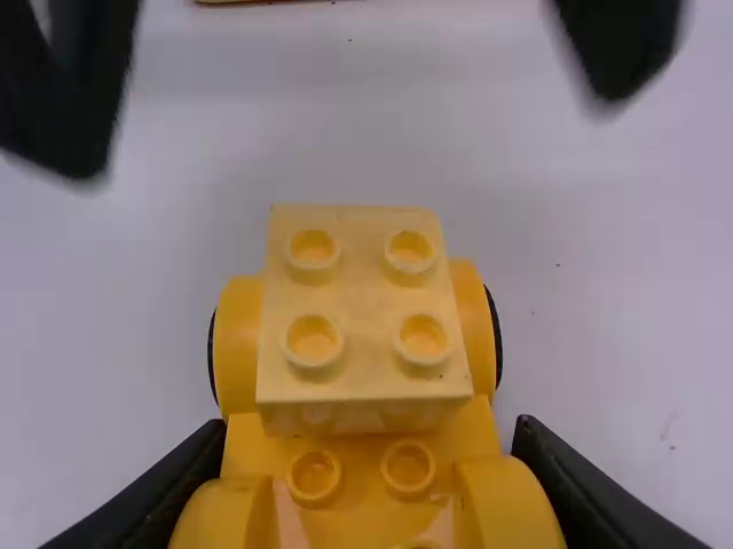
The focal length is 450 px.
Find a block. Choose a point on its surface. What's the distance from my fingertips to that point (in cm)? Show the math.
Where the fingertips would meet: pixel (371, 444), depth: about 9.5 cm
Block: pixel (362, 349), depth: about 7.2 cm
Ahead = object depth - fingertip depth = 7.2 - 9.5 = -2.3 cm
Right of the fingertips: about -0.2 cm
Down from the fingertips: about -2.4 cm
Total distance = sqrt(ahead^2 + right^2 + down^2) = sqrt((-2.3)^2 + (-0.2)^2 + (-2.4)^2) = 3.3 cm
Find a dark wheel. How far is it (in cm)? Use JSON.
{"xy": [210, 345], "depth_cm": 9.6}
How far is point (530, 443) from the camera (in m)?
0.083
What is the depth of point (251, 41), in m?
0.283
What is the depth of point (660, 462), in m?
0.100
